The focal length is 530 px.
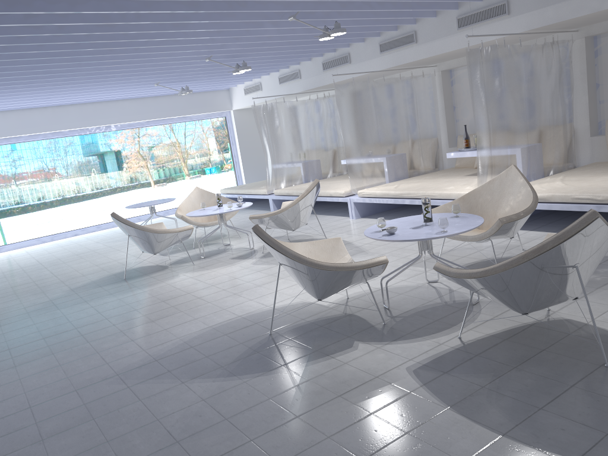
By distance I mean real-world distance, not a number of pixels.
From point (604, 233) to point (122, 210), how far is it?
11.3 metres

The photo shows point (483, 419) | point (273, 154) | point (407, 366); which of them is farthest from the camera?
point (273, 154)

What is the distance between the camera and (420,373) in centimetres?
271

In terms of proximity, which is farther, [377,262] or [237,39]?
[237,39]

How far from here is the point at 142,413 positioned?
2745mm

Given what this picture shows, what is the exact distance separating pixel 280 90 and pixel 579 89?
529cm

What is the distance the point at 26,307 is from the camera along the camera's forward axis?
5295 millimetres

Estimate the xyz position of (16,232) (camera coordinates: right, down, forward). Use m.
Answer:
(-6.04, 0.09, 11.07)

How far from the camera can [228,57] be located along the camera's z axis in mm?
7394

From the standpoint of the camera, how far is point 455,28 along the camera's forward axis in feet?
21.3

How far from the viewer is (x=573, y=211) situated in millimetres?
5758

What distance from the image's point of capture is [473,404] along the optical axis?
7.72 ft

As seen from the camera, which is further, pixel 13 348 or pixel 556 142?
pixel 556 142

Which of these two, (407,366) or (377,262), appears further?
(377,262)

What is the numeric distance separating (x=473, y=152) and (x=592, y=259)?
4.03 meters

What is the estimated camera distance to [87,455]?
243 cm

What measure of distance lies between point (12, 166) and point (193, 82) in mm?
4446

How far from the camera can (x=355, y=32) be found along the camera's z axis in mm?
6863

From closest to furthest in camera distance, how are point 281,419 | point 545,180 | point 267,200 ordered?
point 281,419 → point 545,180 → point 267,200

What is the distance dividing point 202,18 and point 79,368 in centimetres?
330

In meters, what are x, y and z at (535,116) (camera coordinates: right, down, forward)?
(2.60, -1.26, 5.93)

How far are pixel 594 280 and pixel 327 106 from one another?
6789 mm

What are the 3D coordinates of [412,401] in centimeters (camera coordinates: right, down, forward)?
(51, 81, 246)
